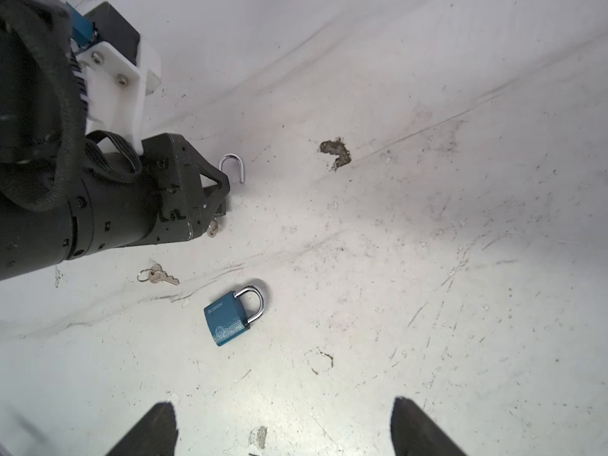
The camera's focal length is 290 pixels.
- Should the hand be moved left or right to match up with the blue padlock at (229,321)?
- Easy: left.
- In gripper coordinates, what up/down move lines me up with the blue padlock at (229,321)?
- It's 8.7 centimetres down in the gripper's frame.
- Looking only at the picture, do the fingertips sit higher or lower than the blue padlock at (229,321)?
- The fingertips are lower in the picture.
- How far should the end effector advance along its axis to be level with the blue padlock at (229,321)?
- 14.9 centimetres ahead.
